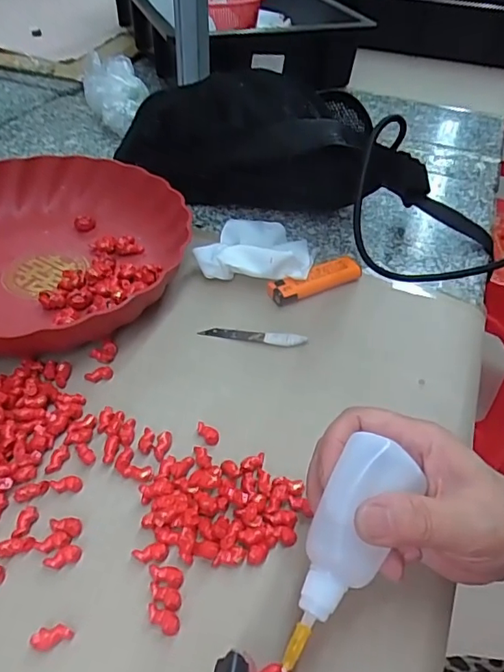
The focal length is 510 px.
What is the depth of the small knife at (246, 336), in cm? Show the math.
Edges: (197, 333), (306, 342)
Physical size across the view ~ 8.3 cm
Apparent size = sqrt((306 - 197)**2 + (342 - 333)**2) = 109 px
Distance = focal length * physical size / apparent size = 510 * 8.3 / 109 = 38.8 cm
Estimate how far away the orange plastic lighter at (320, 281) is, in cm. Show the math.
Edges: (269, 296), (358, 264)
Physical size across the view ~ 8.0 cm
Apparent size = sqrt((358 - 269)**2 + (296 - 264)**2) = 95 px
Distance = focal length * physical size / apparent size = 510 * 8.0 / 95 = 42.9 cm
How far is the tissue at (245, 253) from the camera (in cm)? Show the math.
Edges: (192, 250), (309, 250)
Physical size across the view ~ 10.3 cm
Apparent size = 309 - 192 = 117 px
Distance = focal length * physical size / apparent size = 510 * 10.3 / 117 = 44.9 cm
